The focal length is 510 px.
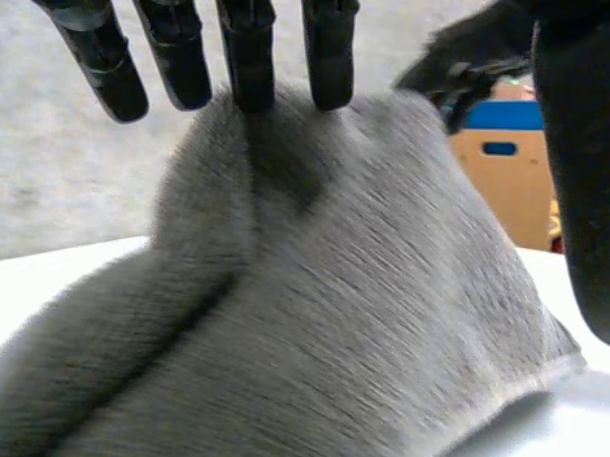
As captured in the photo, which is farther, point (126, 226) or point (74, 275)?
point (126, 226)

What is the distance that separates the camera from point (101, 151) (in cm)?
70.5

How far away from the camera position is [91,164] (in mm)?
697

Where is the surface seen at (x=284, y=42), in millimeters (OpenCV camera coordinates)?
(-34, -328, 916)

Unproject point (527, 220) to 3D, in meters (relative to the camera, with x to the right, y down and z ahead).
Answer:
(0.555, -0.021, 1.233)

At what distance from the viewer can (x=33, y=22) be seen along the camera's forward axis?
0.629 meters

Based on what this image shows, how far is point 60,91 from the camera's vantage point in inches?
25.97

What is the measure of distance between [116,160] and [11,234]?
6.37 inches

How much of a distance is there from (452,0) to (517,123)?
1.192ft

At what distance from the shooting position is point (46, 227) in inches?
26.22

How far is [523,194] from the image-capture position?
123.2cm

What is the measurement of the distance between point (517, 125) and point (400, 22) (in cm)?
37.7

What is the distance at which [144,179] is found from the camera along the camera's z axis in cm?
75.4

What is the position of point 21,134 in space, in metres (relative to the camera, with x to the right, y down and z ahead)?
(-0.336, -0.111, 0.634)

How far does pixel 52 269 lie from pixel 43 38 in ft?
0.906

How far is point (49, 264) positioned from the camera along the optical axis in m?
0.633

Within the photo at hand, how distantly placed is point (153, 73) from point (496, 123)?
2.838ft

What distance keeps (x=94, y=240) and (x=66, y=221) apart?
0.044 m

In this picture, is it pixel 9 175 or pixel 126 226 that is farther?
pixel 126 226

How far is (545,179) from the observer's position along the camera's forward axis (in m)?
1.198
